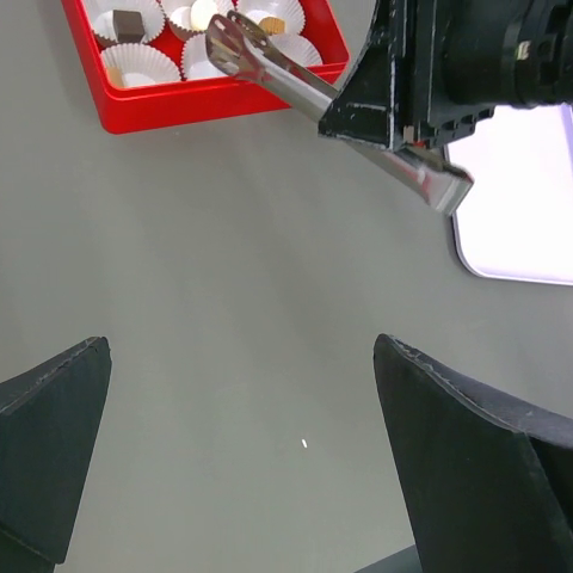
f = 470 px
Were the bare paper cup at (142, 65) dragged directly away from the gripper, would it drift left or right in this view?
left
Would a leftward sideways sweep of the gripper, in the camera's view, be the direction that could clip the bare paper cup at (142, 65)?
yes
